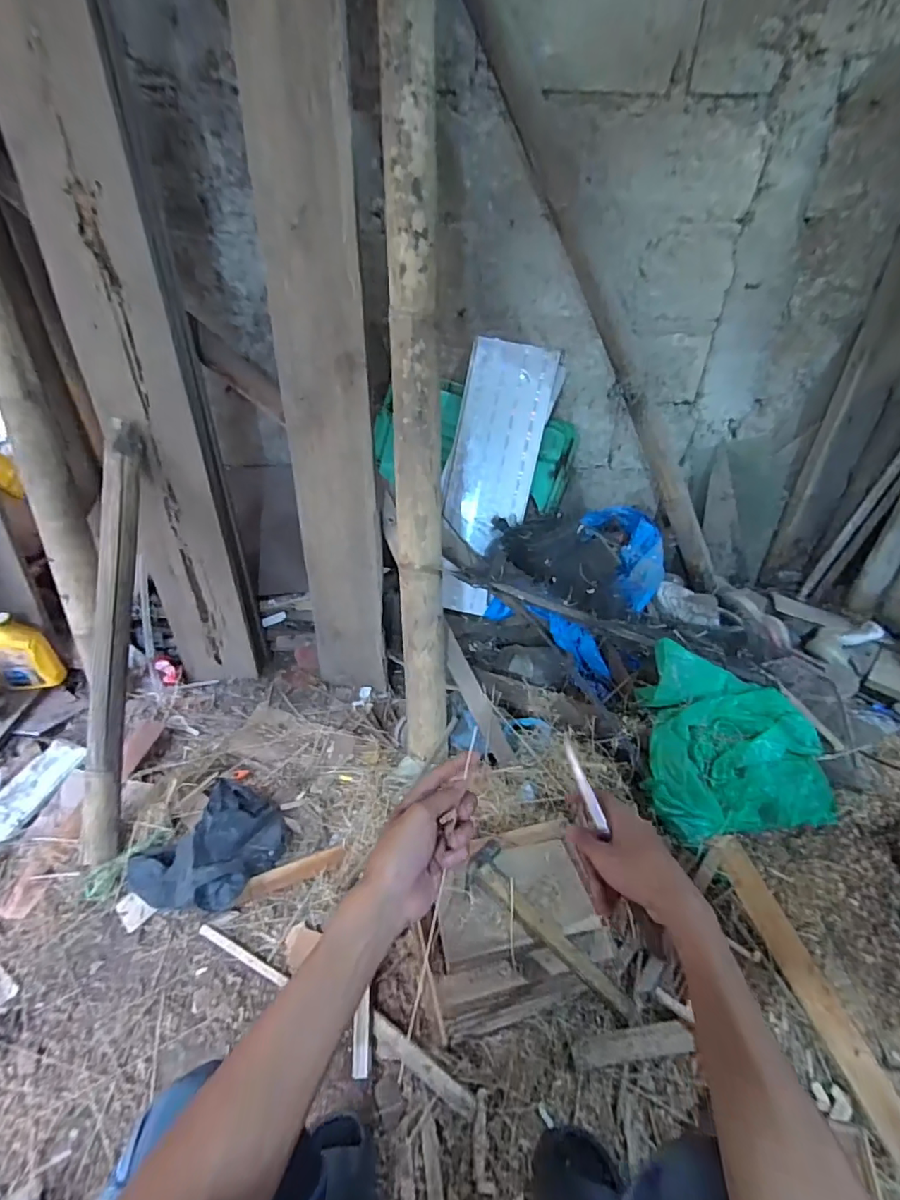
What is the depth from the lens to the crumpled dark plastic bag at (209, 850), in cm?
92.8
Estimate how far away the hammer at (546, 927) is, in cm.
66.4
